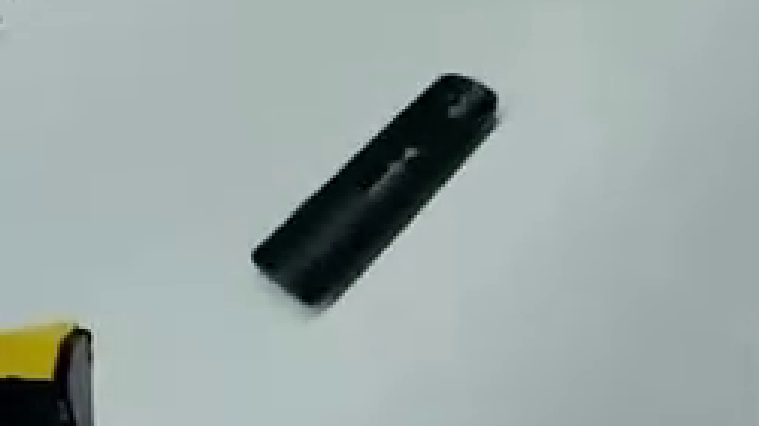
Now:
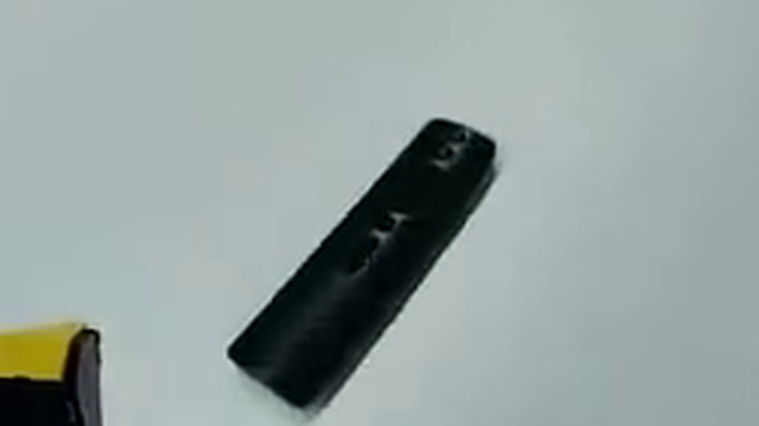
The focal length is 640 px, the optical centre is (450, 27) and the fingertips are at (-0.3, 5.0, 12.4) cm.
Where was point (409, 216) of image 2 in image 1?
[419, 151]
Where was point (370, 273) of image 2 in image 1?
[380, 195]
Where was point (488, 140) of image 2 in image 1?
[491, 92]
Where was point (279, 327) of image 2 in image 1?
[298, 235]
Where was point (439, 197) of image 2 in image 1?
[446, 138]
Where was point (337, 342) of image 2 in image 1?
[347, 249]
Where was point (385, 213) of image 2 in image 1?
[398, 147]
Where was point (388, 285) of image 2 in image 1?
[395, 205]
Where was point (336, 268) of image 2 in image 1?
[352, 188]
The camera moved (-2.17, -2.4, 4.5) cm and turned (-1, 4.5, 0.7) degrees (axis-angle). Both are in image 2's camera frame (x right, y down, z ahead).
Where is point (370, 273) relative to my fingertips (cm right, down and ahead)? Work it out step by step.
In image 1: (380, 195)
Lens distortion: too large to triangulate
Depth by eye ≈ 23.6 cm
Right of the camera ≈ -3.1 cm
Down from the camera ≈ 9.6 cm
Offset = (right, down, depth) - fingertips = (-3.1, 9.6, 23.6) - (-0.3, 5.0, 12.4) = (-2.8, 4.6, 11.2) cm
Between the fingers? no
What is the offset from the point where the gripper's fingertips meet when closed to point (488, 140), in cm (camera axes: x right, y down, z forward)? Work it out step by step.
In image 1: (491, 92)
Lens distortion: small
Corrected for the turn = (491, 92) rotated by (1, -4.5, -0.7) degrees = (441, 80)
Disparity in y = 80 - 140 = -60 px
Pixels from centre = 80 - 27 = 53 px
Depth = (focal length · move down - pixels from centre · move ahead) / disparity = (640 · (-2.4) - 53 · 4.5) / (-60) = (-1536 - 238.5) / (-60) = -1774.5 / (-60) = 29.6 cm
Right of the camera = (x - centre x) · depth / focal length = (488 - 450) · 29.6 / 640 = 1.8 cm
Down from the camera = (y - centre y) · depth / focal length = (140 - 27) · 29.6 / 640 = 5.2 cm
Offset = (right, down, depth) - fingertips = (1.8, 5.2, 29.6) - (-0.3, 5.0, 12.4) = (2.1, 0.2, 17.2) cm
Between the fingers? no
